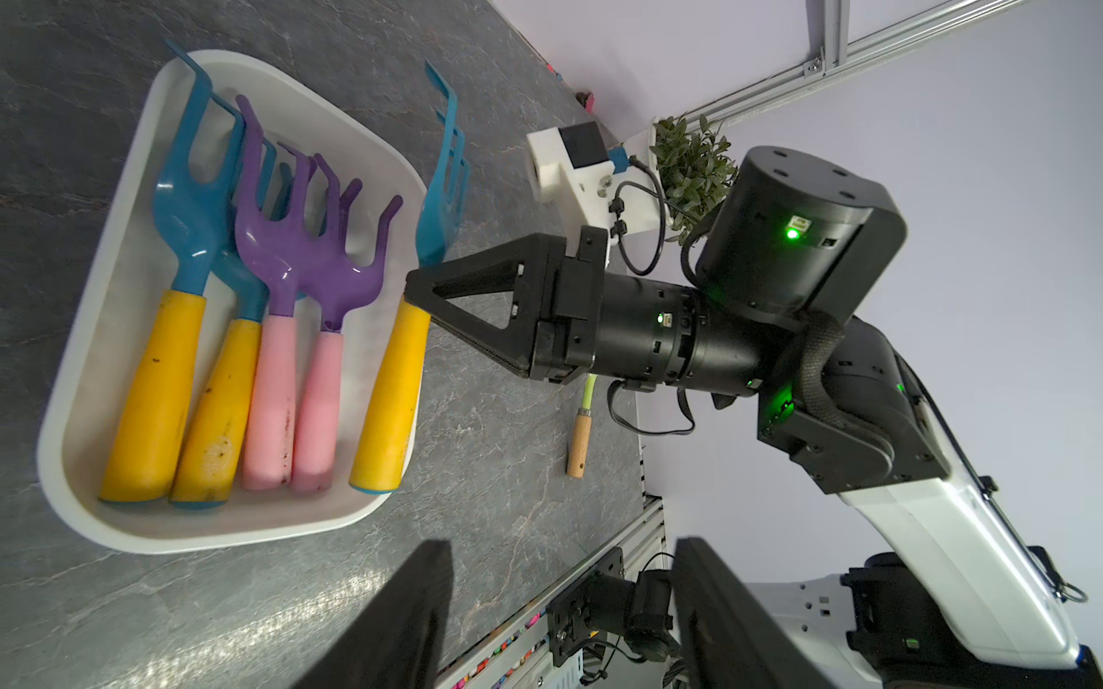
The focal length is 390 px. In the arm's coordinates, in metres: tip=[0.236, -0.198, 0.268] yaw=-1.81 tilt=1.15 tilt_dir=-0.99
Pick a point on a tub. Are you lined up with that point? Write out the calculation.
Tub: at (209, 536)
Where the gripper would land if lowered vertically: (222, 498)
Error right in the image ≈ -0.012 m
Error up in the image ≈ -0.012 m
Image right, in the arm's axes = (cos(yaw), sin(yaw)) = (cos(-1.81), sin(-1.81)) = (-0.237, -0.972)
Image up, in the arm's axes = (-sin(yaw), cos(yaw)) = (0.972, -0.237)
Move = error right · image right + error up · image up = -0.012 · (-0.237, -0.972) + (-0.012) · (0.972, -0.237) = (-0.009, 0.015) m
New position = tip + move = (0.236, -0.198) + (-0.009, 0.015) = (0.227, -0.183) m
Distance to move = √((-0.009)² + 0.015²) = 0.017 m
Lined up (within 0.02 m)? 0.017 < 0.02, so yes
